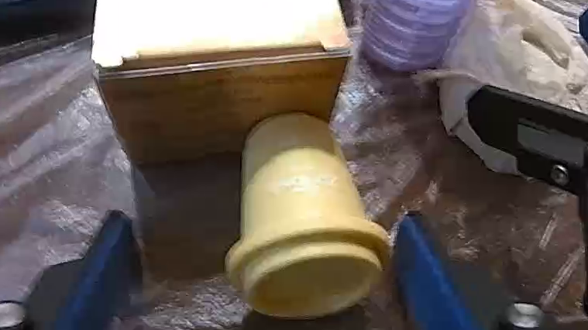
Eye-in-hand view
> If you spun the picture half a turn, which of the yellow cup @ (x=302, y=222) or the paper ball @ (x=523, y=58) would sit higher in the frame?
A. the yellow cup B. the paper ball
A
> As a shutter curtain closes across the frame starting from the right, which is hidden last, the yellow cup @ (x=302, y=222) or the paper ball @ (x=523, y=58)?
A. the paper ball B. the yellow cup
B
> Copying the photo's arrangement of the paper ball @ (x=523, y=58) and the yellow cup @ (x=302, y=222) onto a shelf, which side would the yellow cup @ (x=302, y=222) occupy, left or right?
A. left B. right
A
